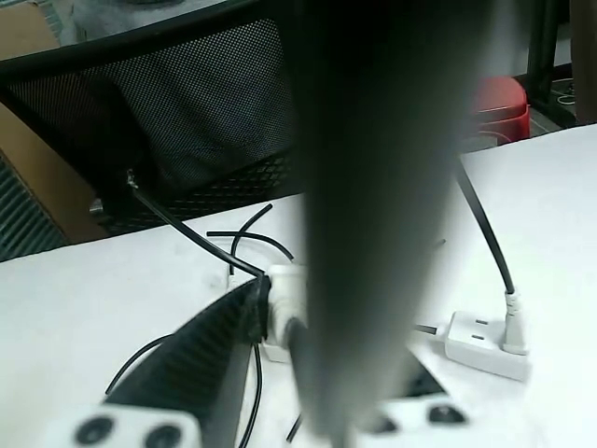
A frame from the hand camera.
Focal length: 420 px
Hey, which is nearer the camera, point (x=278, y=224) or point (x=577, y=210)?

It looks like point (x=577, y=210) is nearer.

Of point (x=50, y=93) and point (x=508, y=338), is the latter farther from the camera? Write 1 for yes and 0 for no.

0

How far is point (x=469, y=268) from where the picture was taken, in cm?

The depth is 32.4 centimeters.

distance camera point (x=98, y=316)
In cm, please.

Around 38.1 centimeters.

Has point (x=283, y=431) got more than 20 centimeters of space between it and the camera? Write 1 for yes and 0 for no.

1

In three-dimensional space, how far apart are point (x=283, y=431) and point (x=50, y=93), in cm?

Straight line: 58.5 centimeters.

